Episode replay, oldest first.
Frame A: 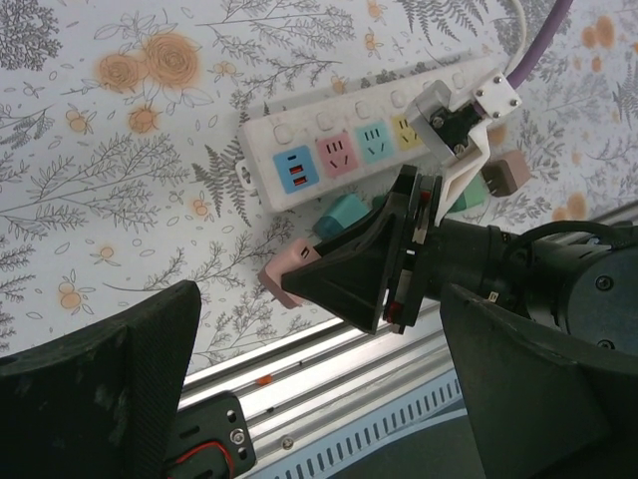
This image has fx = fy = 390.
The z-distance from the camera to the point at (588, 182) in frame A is 21.5 inches.
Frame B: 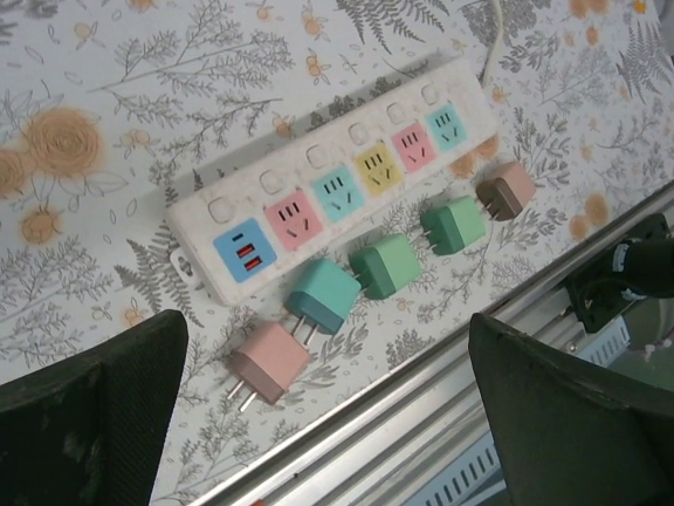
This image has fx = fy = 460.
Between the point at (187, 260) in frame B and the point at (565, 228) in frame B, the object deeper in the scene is the point at (565, 228) in frame B.
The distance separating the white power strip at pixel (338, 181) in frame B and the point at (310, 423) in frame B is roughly 7.4 inches.
